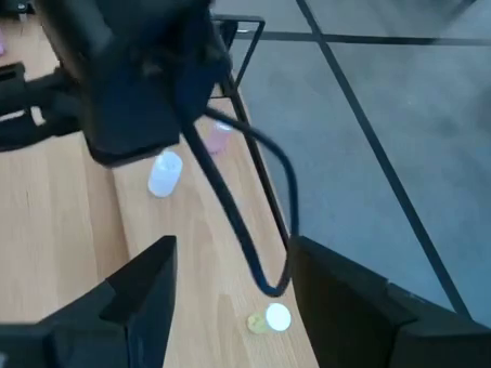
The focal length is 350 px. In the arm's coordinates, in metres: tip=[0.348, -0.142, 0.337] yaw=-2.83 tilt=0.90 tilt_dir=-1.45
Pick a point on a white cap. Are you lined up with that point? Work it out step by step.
White cap: at (279, 318)
Where the gripper would land if it went straight down: (132, 349)
Error right in the image ~ 0.134 m
Error up in the image ~ 0.023 m
Image right, in the arm's axes = (cos(yaw), sin(yaw)) = (cos(-2.83), sin(-2.83)) = (-0.952, -0.307)
Image up, in the arm's axes = (-sin(yaw), cos(yaw)) = (0.307, -0.952)
Move = error right * image right + error up * image up = 0.134 * (-0.952, -0.307) + 0.023 * (0.307, -0.952) = (-0.121, -0.063) m
Target = tip + move = (0.348, -0.142) + (-0.121, -0.063) = (0.227, -0.205) m
Distance to move = sqrt((-0.121)**2 + (-0.063)**2) = 0.136 m
Lined up (within 0.02 m)? 0.136 >= 0.02, so no
